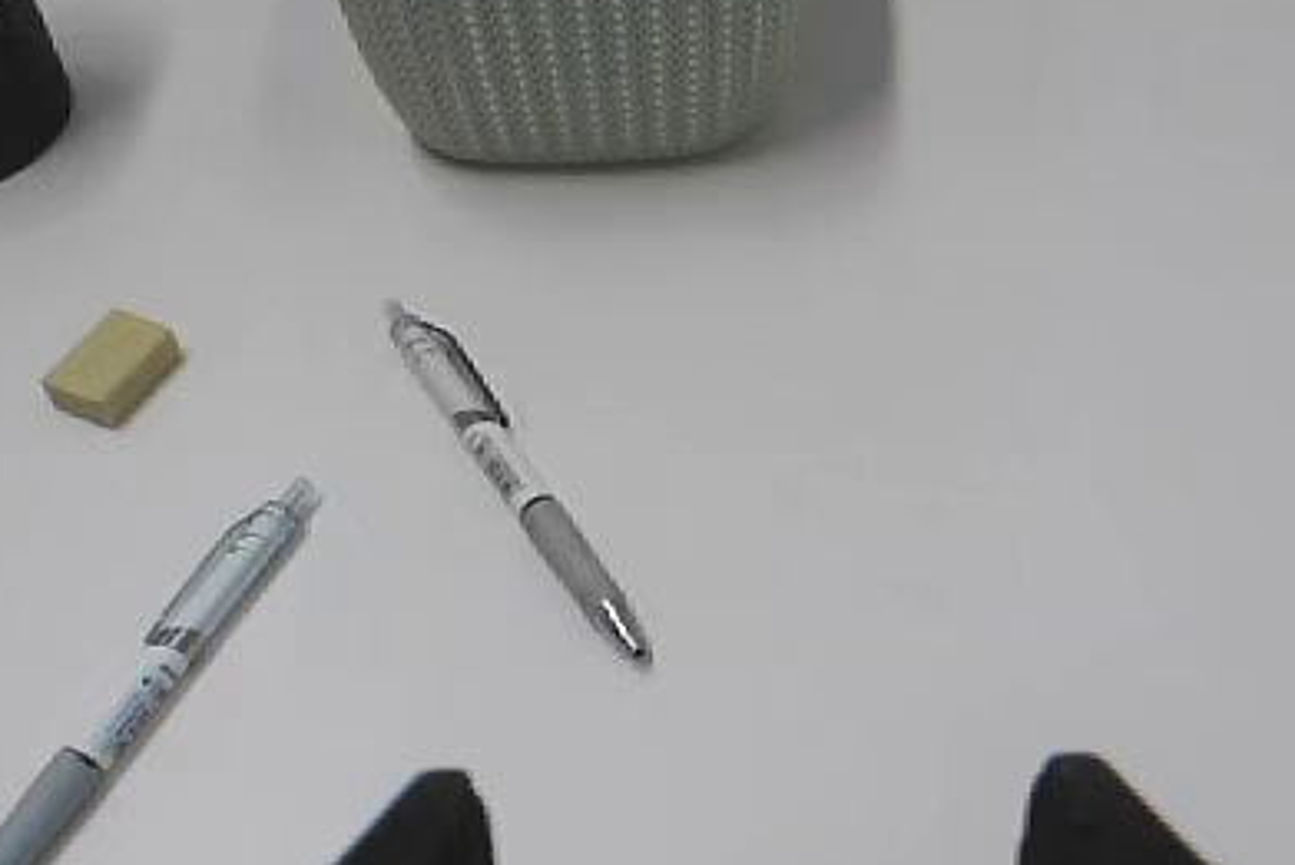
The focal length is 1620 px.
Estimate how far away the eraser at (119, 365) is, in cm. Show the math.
Real size ≈ 3.4 cm
Opposite edges: (73, 412), (160, 325)
Apparent size = √((160 − 73)² + (412 − 325)²) = 123 px
Depth = focal length × real size / apparent size = 1620 × 3.4 / 123 = 44.8 cm
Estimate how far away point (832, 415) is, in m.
0.452
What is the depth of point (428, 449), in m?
0.446
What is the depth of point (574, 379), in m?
0.461
